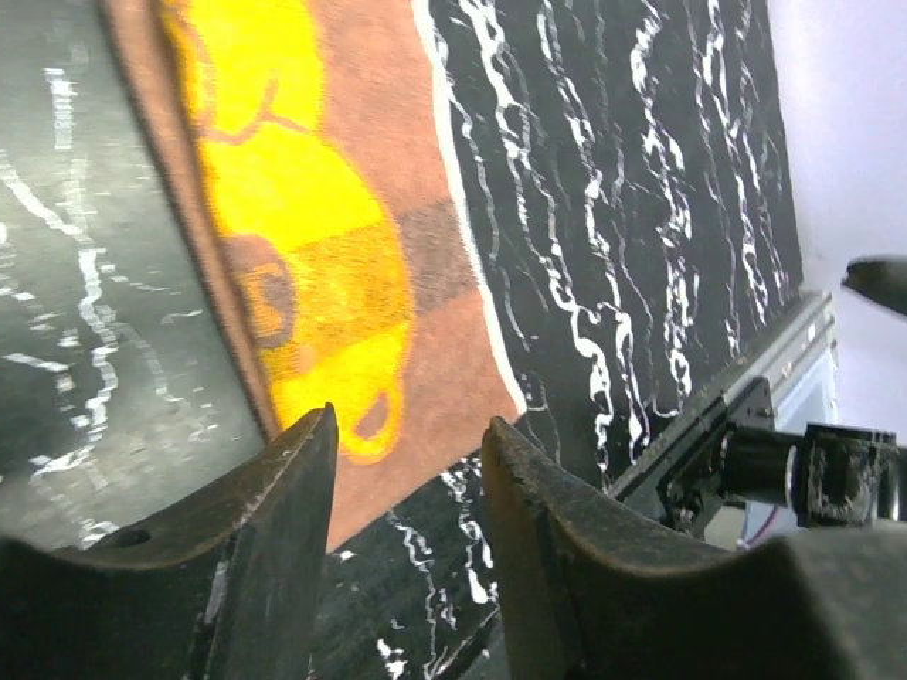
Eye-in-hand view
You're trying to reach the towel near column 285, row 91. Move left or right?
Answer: Should be left.
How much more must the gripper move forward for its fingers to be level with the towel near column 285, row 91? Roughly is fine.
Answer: That'd be 15 centimetres.
